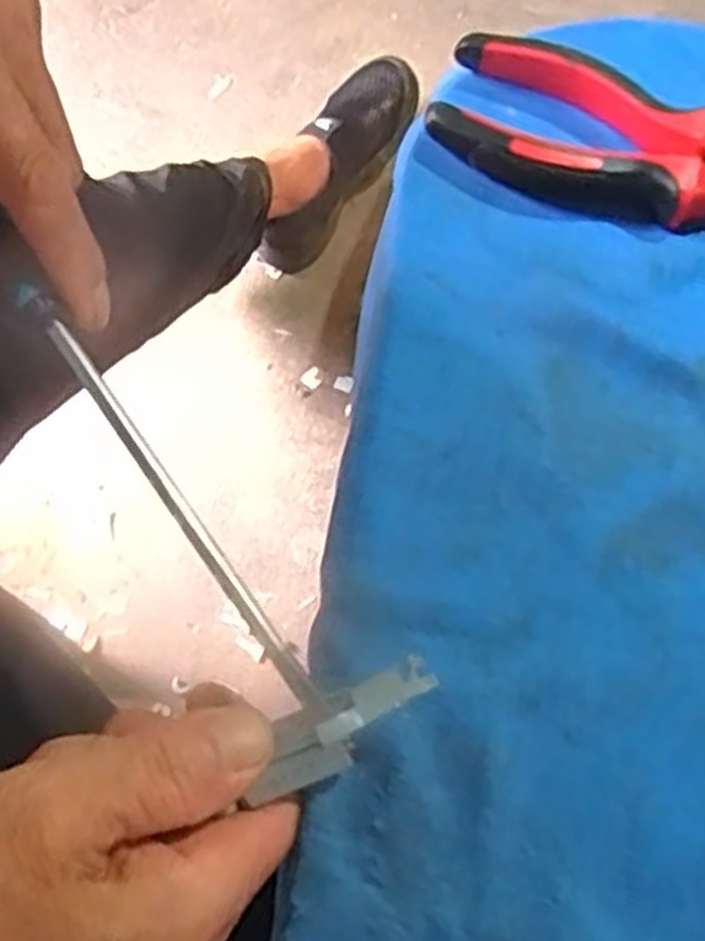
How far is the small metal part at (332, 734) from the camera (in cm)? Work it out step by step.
Edge pixels: (241, 806), (434, 678)
Real size ≈ 6.5 cm
Size in pixels = sqrt((434 - 241)^2 + (806 - 678)^2) = 232 px
Focal length ≈ 940 px
Depth = focal length * real size / size in pixels = 940 * 6.5 / 232 = 26.3 cm
